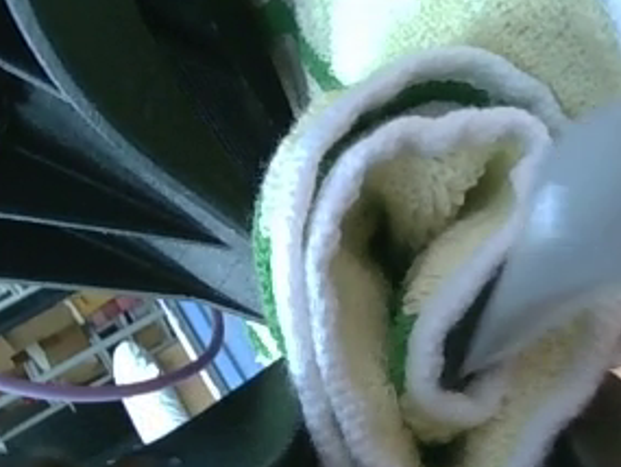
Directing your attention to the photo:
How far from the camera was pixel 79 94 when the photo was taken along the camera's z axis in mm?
125

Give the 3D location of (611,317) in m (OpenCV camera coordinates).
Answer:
(0.030, 0.009, 0.082)

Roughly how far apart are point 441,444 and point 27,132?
0.338 ft

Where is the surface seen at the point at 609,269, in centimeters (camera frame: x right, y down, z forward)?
(2.9, 0.4, 7.8)

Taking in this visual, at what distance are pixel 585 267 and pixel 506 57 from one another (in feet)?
0.090

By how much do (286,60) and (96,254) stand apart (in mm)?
60

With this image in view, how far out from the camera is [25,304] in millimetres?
4414

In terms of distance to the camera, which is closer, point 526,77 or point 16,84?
point 526,77

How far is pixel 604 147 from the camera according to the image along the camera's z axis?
0.080 meters

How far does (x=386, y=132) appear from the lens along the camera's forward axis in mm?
83

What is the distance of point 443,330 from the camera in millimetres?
81

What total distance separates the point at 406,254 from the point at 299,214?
0.50 inches

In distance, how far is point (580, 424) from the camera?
8.4 cm

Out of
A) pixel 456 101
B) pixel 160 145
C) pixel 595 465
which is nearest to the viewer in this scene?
pixel 595 465

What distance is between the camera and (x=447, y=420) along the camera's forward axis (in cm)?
8.2

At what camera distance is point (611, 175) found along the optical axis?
3.09 inches

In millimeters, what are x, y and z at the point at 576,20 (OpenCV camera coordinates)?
(29, -23, 88)

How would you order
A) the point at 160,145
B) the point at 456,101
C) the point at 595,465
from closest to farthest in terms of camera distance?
the point at 595,465, the point at 456,101, the point at 160,145

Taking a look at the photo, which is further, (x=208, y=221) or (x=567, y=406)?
(x=208, y=221)

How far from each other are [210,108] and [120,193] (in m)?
0.023

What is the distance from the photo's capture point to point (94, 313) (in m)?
5.062

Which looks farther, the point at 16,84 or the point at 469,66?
the point at 16,84

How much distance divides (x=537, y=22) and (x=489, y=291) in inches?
1.25
